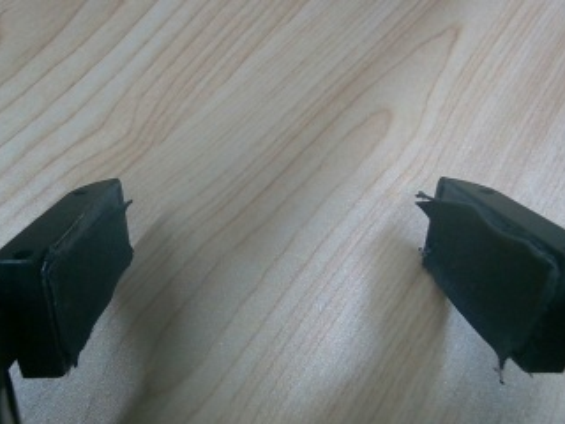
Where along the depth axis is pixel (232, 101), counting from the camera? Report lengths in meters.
About 0.12 m
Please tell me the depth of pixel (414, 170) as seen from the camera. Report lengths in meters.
About 0.12 m
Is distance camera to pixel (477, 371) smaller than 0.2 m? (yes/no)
Yes
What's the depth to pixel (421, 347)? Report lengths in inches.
About 4 in
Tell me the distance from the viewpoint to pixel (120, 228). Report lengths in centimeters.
About 8 cm
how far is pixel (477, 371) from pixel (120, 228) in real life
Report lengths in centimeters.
About 9 cm
